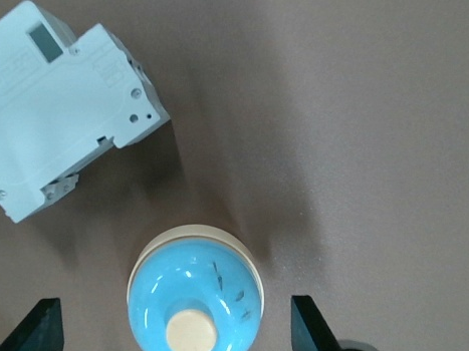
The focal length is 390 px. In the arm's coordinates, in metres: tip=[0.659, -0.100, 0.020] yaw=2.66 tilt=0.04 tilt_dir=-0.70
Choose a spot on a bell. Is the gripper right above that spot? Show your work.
Bell: pixel (195, 311)
Spot straight below the gripper: (176, 303)
Gap right in the image ≈ 0.008 m
Gap up in the image ≈ 0.002 m
Image right, in the arm's axes = (cos(yaw), sin(yaw)) = (cos(2.66), sin(2.66)) = (-0.886, 0.463)
Image up, in the arm's axes = (-sin(yaw), cos(yaw)) = (-0.463, -0.886)
Move = gap right * image right + gap up * image up = 0.008 * (-0.886, 0.463) + 0.002 * (-0.463, -0.886) = (-0.008, 0.002) m
New position = tip + move = (0.659, -0.100) + (-0.008, 0.002) = (0.651, -0.098) m
Length of the move = sqrt((-0.008)^2 + 0.002^2) = 0.008 m
Lined up (within 0.02 m)? 0.008 < 0.02, so yes
